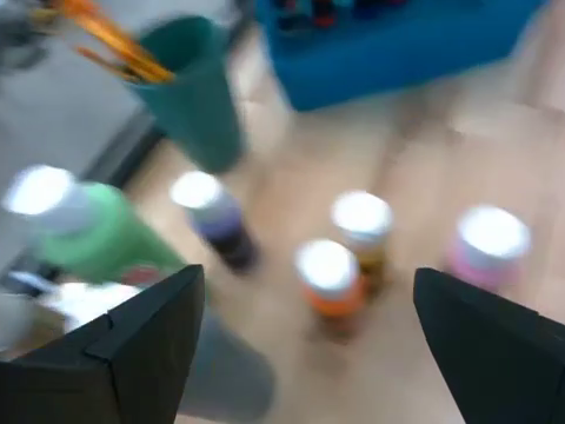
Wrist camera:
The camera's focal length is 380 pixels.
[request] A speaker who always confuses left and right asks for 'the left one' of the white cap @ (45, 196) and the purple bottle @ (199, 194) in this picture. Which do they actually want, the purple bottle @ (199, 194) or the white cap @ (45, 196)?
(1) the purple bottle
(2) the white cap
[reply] (1)
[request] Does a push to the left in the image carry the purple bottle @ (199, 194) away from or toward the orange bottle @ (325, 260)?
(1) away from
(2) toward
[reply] (1)
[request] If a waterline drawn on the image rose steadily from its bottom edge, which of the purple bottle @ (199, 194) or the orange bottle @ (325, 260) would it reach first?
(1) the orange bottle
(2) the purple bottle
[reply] (1)
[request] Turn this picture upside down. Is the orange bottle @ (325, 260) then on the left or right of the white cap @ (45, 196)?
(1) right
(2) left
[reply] (2)
